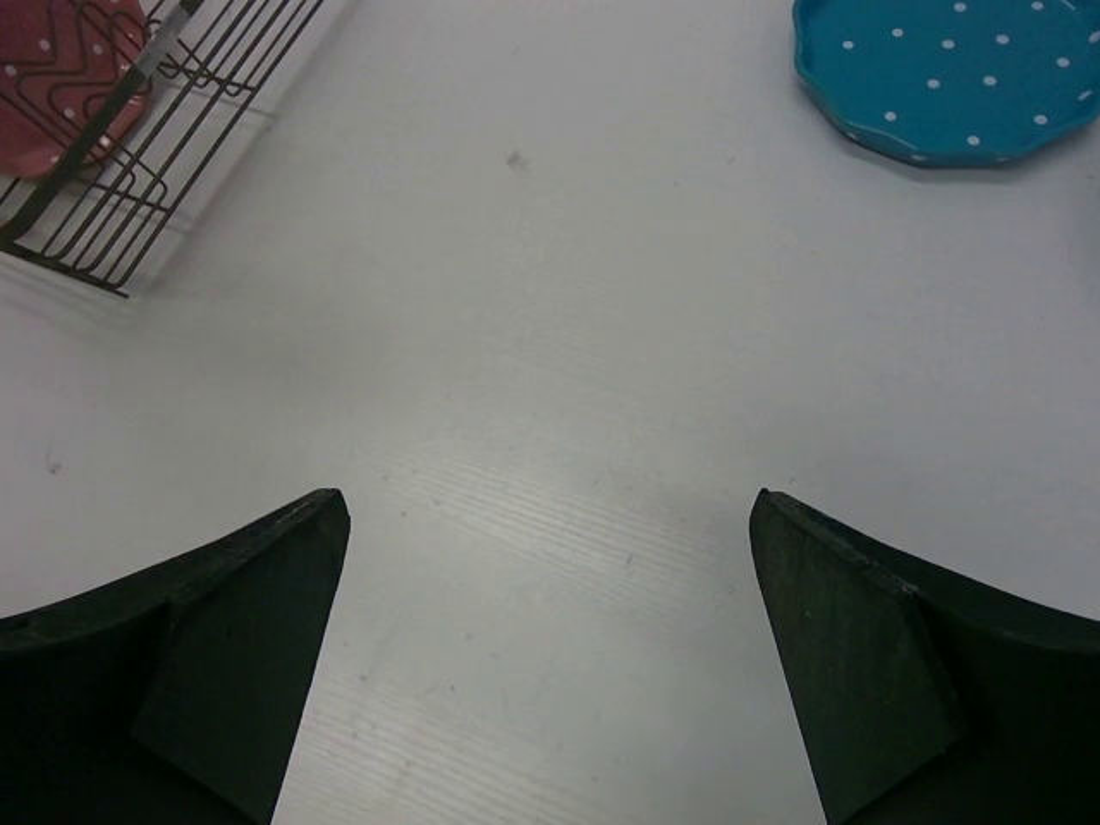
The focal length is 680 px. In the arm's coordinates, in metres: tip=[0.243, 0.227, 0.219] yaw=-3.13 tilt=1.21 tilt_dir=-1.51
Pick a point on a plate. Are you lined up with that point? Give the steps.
Plate: at (930, 81)
Where the gripper would land, going straight down: (600, 593)
Gap right in the image ≈ 0.217 m
Gap up in the image ≈ 0.309 m
Image right, in the arm's axes = (cos(yaw), sin(yaw)) = (cos(-3.13), sin(-3.13)) = (-1.000, -0.012)
Image up, in the arm's axes = (-sin(yaw), cos(yaw)) = (0.012, -1.000)
Move = gap right × image right + gap up × image up = 0.217 × (-1.000, -0.012) + 0.309 × (0.012, -1.000) = (-0.213, -0.312) m
Goal = tip + move = (0.243, 0.227) + (-0.213, -0.312) = (0.030, -0.085) m
Distance to move = √((-0.213)² + (-0.312)²) = 0.378 m
Lined up (within 0.02 m)? 0.378 ≥ 0.02, so no
